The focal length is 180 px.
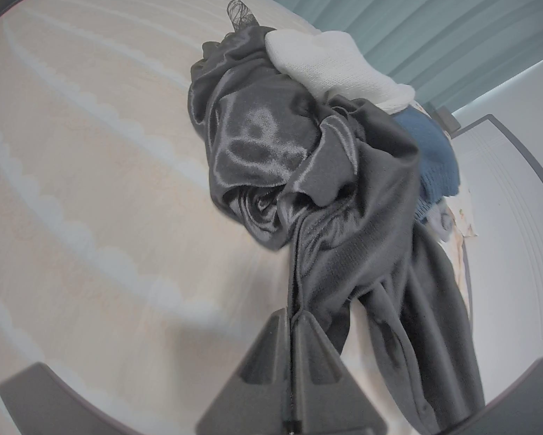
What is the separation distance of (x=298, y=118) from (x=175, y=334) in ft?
0.51

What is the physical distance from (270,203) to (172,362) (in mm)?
111

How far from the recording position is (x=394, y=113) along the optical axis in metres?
0.15

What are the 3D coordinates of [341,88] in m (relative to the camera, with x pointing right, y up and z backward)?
(0.063, 0.121, -0.140)

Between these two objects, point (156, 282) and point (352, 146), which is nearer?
point (156, 282)

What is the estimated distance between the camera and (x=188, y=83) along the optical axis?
5.53 inches

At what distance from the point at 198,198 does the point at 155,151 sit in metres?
0.05

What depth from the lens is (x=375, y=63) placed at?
86.0 centimetres

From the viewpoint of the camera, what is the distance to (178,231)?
10.3 cm

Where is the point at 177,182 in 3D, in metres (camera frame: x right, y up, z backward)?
(-0.061, 0.023, -0.111)

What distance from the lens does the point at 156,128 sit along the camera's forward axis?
0.374ft

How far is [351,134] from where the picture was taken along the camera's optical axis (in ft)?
0.39

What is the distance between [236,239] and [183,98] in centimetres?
13.0

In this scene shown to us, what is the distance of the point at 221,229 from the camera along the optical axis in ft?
0.38

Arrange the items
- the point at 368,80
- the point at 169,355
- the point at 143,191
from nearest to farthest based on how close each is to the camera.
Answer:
the point at 169,355, the point at 143,191, the point at 368,80

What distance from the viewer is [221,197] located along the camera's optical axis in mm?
109

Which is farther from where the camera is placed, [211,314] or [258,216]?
[258,216]

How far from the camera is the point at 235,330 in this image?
3.81 inches

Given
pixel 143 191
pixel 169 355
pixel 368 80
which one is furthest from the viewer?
pixel 368 80

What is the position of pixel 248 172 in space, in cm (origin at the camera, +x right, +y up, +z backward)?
(-1.4, 2.7, -10.7)

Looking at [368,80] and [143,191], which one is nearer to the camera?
[143,191]

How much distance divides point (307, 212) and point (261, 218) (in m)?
0.03

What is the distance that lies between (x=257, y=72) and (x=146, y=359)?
21.1 cm
